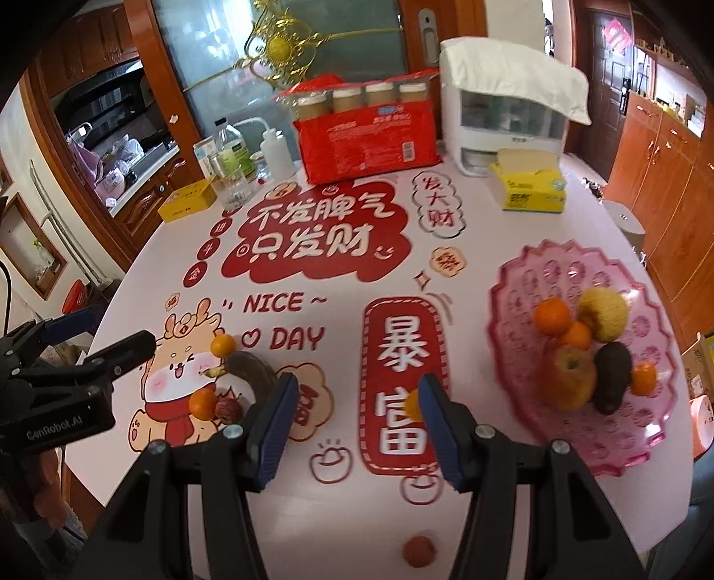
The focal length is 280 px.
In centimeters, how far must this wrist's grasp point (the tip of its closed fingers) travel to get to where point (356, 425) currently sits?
15.7

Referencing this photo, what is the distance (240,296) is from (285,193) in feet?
0.938

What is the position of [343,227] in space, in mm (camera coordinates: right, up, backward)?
(-24, 133, -443)

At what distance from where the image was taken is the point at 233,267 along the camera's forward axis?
0.435m

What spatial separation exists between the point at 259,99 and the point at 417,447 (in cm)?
80.5

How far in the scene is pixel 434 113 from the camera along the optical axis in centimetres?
45.0

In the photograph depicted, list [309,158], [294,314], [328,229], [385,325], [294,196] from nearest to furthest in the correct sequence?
[385,325], [294,314], [328,229], [309,158], [294,196]

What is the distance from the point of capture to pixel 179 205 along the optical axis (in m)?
0.583

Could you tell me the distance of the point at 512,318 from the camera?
25.1 centimetres

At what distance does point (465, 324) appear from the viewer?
1.006 feet

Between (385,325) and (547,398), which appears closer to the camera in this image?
(547,398)

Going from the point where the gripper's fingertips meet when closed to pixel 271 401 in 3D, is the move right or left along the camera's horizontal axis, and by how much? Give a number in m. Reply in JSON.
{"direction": "left", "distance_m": 0.034}

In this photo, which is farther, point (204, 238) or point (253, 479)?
point (204, 238)

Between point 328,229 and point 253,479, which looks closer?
point 253,479

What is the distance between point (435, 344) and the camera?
0.980 feet

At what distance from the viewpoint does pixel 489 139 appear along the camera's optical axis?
15.39 inches

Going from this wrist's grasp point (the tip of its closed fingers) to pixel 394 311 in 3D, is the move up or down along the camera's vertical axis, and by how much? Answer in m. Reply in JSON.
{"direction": "up", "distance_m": 0.031}

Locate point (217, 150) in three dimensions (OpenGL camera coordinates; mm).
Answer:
(-376, 418, -569)

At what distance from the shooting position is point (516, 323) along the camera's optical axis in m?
0.254

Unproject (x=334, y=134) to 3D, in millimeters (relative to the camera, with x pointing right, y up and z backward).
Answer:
(-44, 330, -446)

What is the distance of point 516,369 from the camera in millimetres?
219

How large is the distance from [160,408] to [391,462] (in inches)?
12.67

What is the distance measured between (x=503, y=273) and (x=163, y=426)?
46.6 cm

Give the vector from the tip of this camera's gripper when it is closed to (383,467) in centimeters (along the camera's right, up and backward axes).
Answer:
(2.4, -12.0, -10.2)

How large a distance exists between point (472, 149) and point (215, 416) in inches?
23.72

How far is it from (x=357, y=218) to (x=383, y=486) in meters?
0.398

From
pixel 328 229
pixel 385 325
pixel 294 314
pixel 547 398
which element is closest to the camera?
pixel 547 398
